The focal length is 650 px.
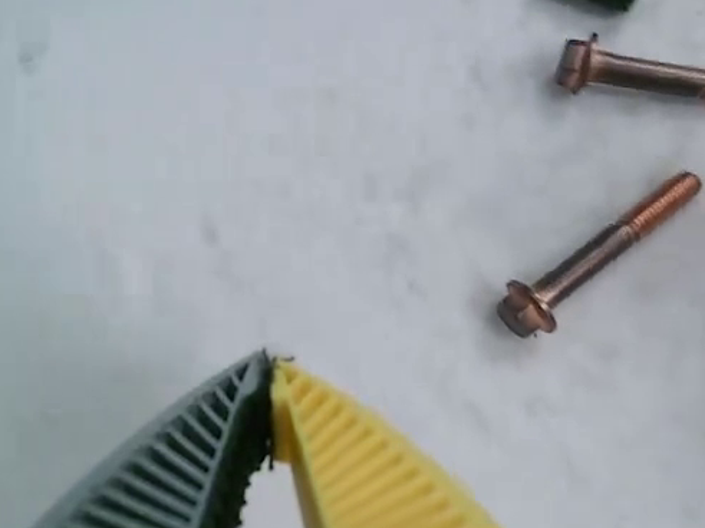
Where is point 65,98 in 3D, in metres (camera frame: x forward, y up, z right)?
(0.242, 0.063, -0.110)

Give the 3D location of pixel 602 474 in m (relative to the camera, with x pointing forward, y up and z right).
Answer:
(0.194, -0.060, 0.071)

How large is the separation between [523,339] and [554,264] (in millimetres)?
26

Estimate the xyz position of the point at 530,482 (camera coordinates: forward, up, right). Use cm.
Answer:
(19.5, -6.4, 5.2)

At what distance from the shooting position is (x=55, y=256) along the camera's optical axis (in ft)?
0.75

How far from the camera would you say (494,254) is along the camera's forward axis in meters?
0.21

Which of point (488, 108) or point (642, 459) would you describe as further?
point (488, 108)

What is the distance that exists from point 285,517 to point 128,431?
5.9 centimetres

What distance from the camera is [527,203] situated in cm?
21.3

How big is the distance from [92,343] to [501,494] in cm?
14.1

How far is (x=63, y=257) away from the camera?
0.748 ft

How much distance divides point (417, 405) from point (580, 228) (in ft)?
0.25

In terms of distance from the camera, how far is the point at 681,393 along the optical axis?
0.644ft

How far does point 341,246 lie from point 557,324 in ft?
0.24

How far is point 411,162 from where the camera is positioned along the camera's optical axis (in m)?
0.22

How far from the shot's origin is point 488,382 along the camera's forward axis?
20.3 cm

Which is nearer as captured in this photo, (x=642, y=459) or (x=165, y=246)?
(x=642, y=459)

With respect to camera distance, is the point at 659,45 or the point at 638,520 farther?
the point at 659,45

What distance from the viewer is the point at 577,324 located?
0.668 ft

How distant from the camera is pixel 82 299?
0.734 ft

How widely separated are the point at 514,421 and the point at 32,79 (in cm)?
21.4
